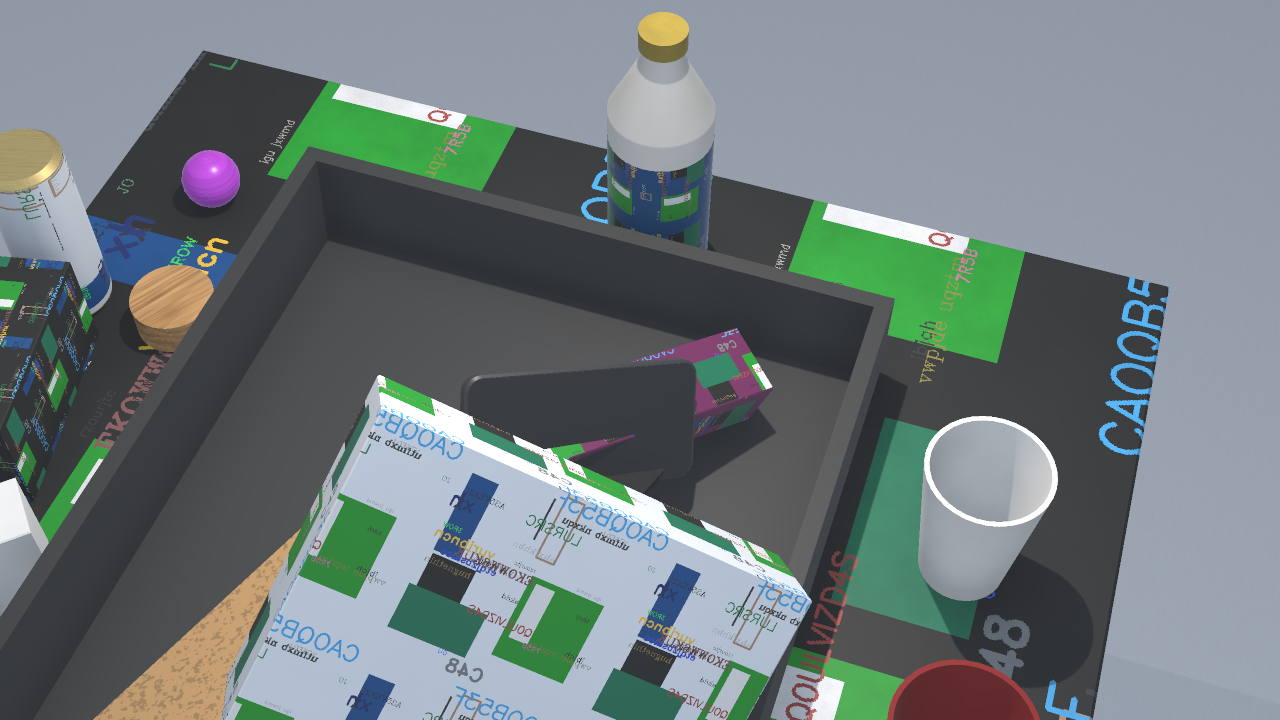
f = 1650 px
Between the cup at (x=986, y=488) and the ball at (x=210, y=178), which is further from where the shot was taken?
the ball
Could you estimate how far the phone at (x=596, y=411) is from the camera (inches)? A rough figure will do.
37 inches
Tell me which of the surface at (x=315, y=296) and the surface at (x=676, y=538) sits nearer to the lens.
the surface at (x=676, y=538)
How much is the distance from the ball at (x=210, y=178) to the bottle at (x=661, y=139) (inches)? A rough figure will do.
13 inches
